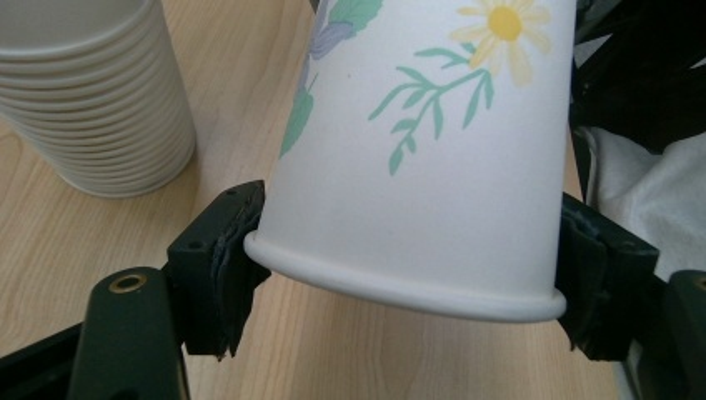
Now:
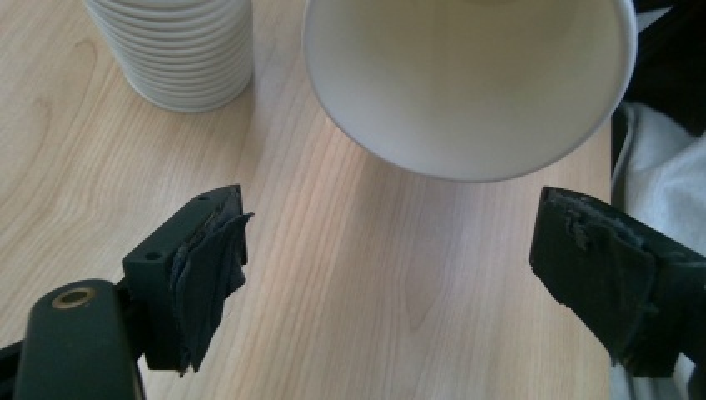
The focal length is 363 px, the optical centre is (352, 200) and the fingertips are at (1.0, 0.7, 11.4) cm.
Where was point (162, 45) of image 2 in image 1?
[90, 134]
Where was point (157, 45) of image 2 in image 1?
[84, 135]
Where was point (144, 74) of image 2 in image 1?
[73, 164]
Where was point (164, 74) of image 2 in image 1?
[95, 161]
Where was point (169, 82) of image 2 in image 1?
[101, 168]
